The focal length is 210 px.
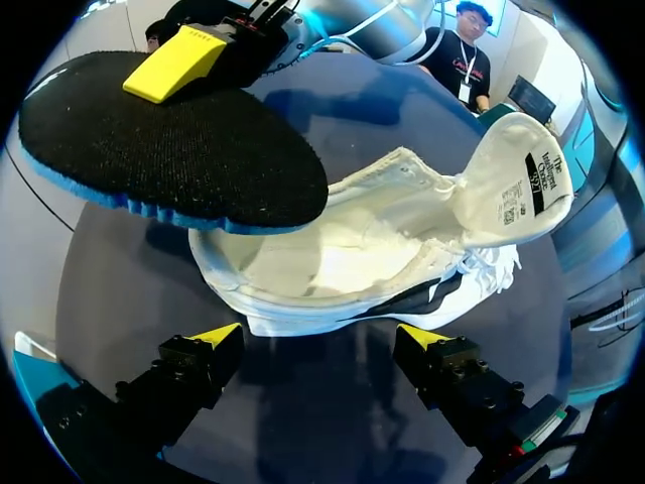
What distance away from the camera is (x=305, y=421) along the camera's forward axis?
0.448 feet

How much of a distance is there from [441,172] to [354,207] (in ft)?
0.707

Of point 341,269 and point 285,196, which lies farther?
point 341,269

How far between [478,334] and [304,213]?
0.227m

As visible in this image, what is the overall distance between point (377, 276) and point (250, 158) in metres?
0.152

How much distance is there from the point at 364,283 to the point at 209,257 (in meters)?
0.132

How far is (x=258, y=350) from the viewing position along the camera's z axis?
164 millimetres

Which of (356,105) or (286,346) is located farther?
(356,105)

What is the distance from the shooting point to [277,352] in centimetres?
16.4

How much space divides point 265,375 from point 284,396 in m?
0.025

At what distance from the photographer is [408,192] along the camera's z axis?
12.4 cm

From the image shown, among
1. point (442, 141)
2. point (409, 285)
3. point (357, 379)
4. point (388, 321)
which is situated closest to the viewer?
point (409, 285)

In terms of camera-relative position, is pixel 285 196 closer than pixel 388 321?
Yes

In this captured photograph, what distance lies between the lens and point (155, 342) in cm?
15.6

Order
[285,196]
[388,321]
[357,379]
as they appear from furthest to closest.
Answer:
[388,321]
[357,379]
[285,196]

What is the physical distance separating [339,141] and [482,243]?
0.253 metres

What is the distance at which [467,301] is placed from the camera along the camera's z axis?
14.4 cm

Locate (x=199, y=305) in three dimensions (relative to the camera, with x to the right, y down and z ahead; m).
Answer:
(-0.119, 0.057, 0.178)

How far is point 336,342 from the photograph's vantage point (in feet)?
0.556

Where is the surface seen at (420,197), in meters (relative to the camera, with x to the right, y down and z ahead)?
(0.066, -0.032, 0.126)

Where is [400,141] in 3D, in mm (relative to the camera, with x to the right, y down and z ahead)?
(127, -167, 293)

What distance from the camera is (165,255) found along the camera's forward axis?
0.199 metres

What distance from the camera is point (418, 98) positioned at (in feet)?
1.292
